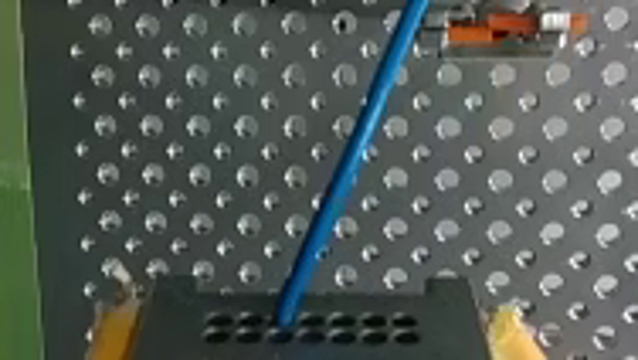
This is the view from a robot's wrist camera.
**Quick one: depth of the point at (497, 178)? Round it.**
0.39 m

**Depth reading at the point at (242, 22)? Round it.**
0.40 m

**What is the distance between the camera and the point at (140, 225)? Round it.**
0.42 m

